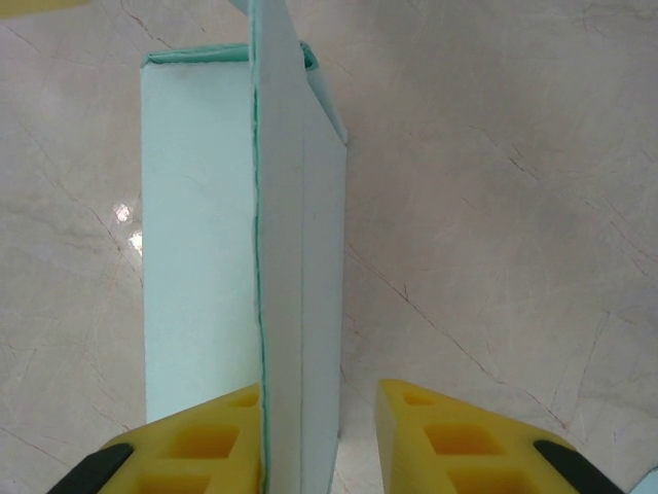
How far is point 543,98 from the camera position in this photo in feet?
0.59

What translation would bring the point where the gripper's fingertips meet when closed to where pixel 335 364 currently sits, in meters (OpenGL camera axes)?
(0.004, -0.016, -0.085)

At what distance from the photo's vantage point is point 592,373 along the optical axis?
0.19 meters

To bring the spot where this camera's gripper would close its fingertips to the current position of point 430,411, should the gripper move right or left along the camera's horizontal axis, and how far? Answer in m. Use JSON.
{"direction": "right", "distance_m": 0.018}

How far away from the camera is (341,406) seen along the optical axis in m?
0.20

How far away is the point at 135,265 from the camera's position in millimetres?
208

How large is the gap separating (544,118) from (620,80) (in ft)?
0.12

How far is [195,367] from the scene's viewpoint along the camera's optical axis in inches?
3.97

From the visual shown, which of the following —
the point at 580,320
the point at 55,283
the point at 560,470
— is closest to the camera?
the point at 560,470

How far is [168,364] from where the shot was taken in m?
0.10

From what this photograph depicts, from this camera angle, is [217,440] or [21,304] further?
[21,304]

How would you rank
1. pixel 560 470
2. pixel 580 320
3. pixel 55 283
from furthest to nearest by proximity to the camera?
1. pixel 55 283
2. pixel 580 320
3. pixel 560 470

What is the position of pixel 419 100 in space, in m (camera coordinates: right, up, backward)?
(0.044, 0.069, -0.187)

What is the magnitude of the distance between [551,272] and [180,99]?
174 mm

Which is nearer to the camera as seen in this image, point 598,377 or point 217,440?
point 217,440

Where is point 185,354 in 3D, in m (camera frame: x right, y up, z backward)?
(-0.035, -0.027, -0.101)

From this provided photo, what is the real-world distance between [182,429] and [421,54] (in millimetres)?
181

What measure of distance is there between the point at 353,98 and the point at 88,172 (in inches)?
5.49

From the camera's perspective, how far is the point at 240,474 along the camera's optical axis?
0.06 metres

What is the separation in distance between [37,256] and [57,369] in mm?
62

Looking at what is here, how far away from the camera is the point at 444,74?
0.18 m

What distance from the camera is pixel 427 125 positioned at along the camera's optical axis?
18.7 cm

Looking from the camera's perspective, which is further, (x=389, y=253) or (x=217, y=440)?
(x=389, y=253)

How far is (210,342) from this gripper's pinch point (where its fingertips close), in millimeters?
33

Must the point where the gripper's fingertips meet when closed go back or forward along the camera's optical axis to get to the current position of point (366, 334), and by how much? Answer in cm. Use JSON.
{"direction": "forward", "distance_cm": 10.5}

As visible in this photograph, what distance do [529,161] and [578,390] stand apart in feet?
0.36

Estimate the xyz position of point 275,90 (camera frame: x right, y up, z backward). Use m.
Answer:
(-0.007, 0.024, -0.061)
